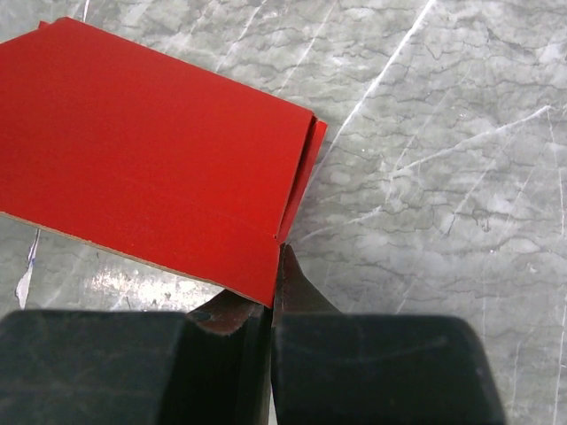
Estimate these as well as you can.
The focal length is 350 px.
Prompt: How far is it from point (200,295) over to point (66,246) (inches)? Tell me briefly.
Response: Somewhere around 3.0 inches.

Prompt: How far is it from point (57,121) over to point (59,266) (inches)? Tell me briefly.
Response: Somewhere around 4.4 inches.

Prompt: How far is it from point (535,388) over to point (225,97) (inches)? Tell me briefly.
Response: Somewhere around 8.4 inches.

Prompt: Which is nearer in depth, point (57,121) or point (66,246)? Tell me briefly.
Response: It's point (57,121).

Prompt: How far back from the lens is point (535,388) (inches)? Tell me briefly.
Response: Approximately 7.1 inches.

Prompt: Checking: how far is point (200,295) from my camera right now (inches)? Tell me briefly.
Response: About 7.2 inches.

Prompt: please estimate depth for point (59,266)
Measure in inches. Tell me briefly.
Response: 7.2 inches.

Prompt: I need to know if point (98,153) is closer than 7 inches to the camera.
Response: yes

